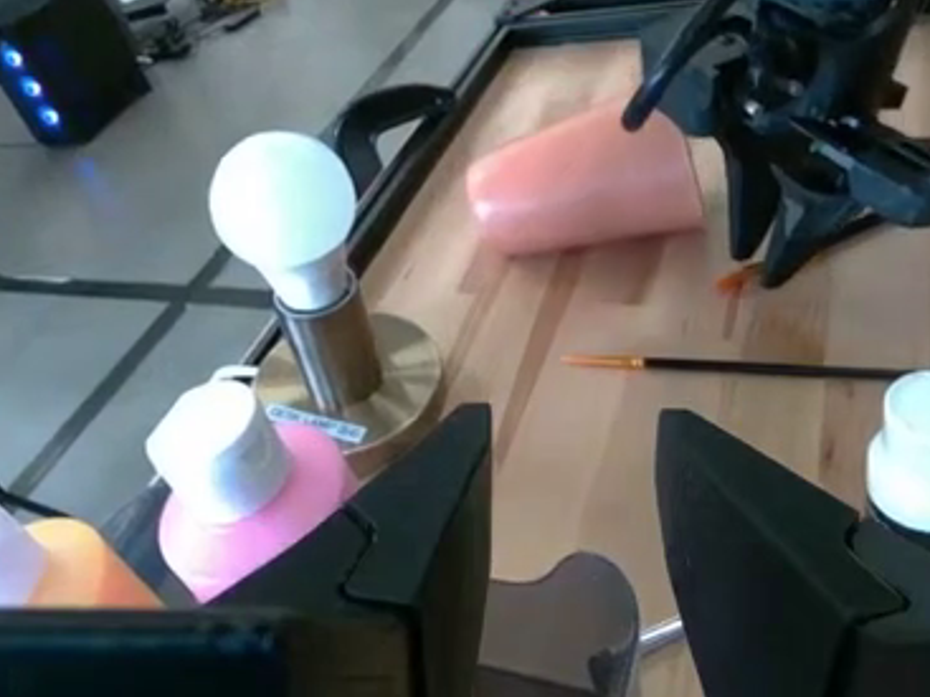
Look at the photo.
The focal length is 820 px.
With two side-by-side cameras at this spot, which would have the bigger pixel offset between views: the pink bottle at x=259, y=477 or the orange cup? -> the pink bottle
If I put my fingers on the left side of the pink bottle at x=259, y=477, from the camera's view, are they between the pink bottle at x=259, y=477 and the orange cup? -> no
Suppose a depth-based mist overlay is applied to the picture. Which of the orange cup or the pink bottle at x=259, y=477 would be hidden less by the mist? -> the pink bottle
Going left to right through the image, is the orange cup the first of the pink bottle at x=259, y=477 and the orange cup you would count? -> no
